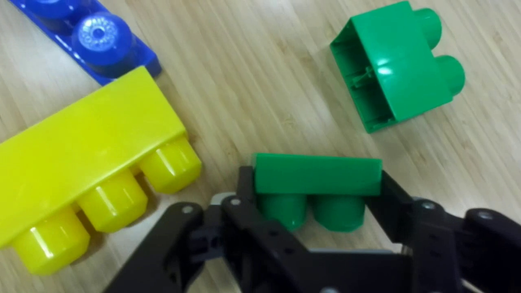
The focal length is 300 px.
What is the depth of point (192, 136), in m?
0.172
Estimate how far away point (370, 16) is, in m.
0.165
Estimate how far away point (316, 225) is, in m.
0.175
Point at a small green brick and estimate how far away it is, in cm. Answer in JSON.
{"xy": [317, 175], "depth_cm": 14.6}
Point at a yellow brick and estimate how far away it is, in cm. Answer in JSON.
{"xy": [93, 134], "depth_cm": 13.5}
